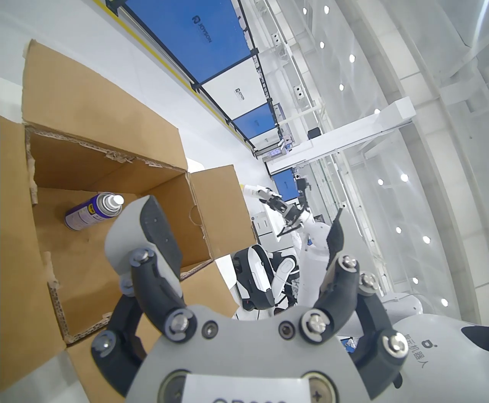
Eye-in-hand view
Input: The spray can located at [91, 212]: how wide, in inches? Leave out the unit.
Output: 1.7
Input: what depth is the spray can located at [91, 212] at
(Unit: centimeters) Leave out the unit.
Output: 28.9
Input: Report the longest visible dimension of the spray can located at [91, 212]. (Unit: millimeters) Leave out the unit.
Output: 111
